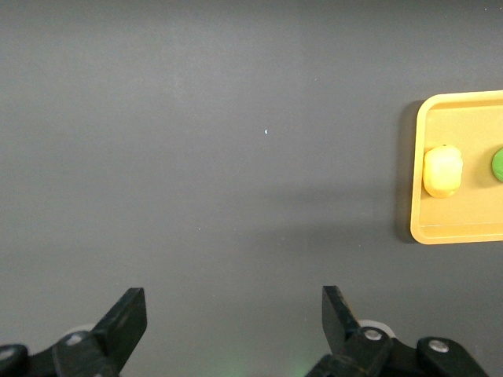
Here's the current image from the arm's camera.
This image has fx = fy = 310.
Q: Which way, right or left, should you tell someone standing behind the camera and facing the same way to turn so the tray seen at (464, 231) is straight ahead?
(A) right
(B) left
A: (A) right
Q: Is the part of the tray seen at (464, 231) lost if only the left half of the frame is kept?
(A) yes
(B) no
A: (A) yes
